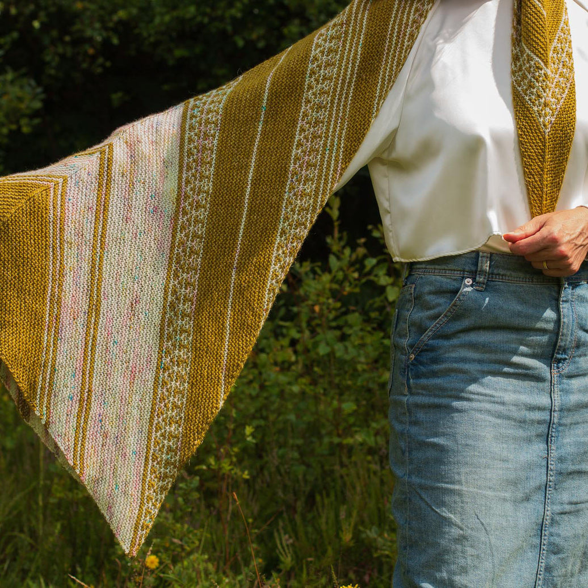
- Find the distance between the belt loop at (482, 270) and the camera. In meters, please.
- That's 1.49 m.
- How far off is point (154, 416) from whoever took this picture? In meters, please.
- I'd estimate 1.67 m.
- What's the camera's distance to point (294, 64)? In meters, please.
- The camera is 1.66 m from point (294, 64).
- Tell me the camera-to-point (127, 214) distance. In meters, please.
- The camera is 1.66 m from point (127, 214).
